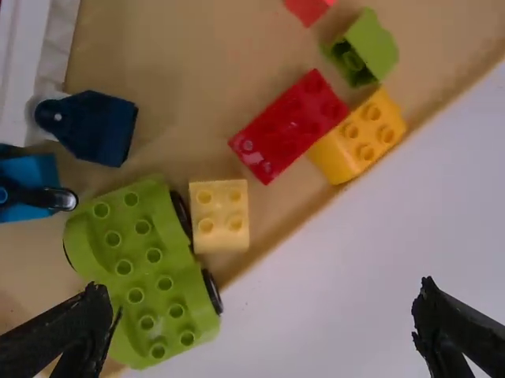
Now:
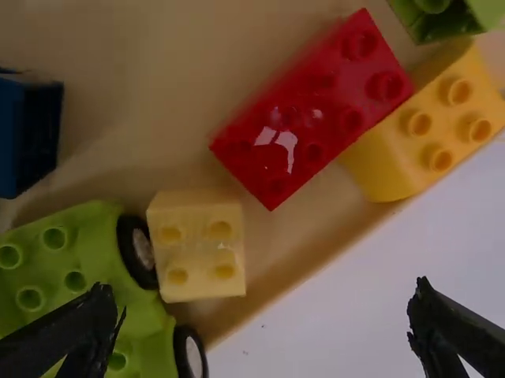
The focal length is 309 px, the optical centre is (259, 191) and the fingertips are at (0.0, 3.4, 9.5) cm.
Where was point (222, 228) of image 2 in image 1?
[234, 196]
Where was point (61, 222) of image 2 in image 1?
[135, 189]
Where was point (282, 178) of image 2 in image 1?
[273, 163]
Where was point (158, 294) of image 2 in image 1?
[191, 242]
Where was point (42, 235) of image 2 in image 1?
[123, 196]
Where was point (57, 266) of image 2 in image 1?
[131, 217]
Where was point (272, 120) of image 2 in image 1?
[267, 128]
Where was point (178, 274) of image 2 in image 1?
[206, 226]
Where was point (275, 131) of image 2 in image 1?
[269, 135]
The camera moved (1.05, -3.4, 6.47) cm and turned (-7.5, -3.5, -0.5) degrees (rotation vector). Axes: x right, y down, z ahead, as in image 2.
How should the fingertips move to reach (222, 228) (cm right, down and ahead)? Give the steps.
Match in image 1: (234, 196)
Lens distortion: small
Corrected for the turn = (234, 196) rotated by (7.5, 3.5, 0.5) degrees = (253, 155)
Disparity in y = 155 − 228 = -73 px
Pixels from centre = 155 − 191 = -36 px
Depth = (focal length × move down − pixels from centre × move ahead) ÷ disparity = (309 × (-3.4) − (-36) × 6.47) ÷ (-73) = (-1050.6 − (-232.92)) ÷ (-73) = -817.68 ÷ (-73) = 11.2 cm
Right of the camera = (x − centre x) × depth ÷ focal length = (222 − 259) × 11.2 ÷ 309 = -1.3 cm
Down from the camera = (y − centre y) × depth ÷ focal length = (228 − 191) × 11.2 ÷ 309 = 1.3 cm
From the fingertips = (right, down, depth) − fingertips = (-1.3, 1.3, 11.2) − (0.0, 3.4, 9.5) = (-1.3, -2.1, 1.7) cm
Between the fingers? no
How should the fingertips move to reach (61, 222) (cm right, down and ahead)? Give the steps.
Match in image 1: (135, 189)
Lens distortion: small
Corrected for the turn = (135, 189) rotated by (7.5, 3.5, 0.5) degrees = (156, 148)
Disparity in x = 156 − 61 = 95 px
Pixels from centre = 156 − 259 = -103 px
Depth = (focal length × move right − pixels from centre × move ahead) ÷ disparity = (309 × 1.05 − (-103) × 6.47) ÷ 95 = (324.45 − (-666.41)) ÷ 95 = 990.86 ÷ 95 = 10.4 cm
Right of the camera = (x − centre x) × depth ÷ focal length = (61 − 259) × 10.4 ÷ 309 = -6.7 cm
Down from the camera = (y − centre y) × depth ÷ focal length = (222 − 191) × 10.4 ÷ 309 = 1.0 cm
From the fingertips = (right, down, depth) − fingertips = (-6.7, 1.0, 10.4) − (0.0, 3.4, 9.5) = (-6.7, -2.4, 0.9) cm
Between the fingers? no
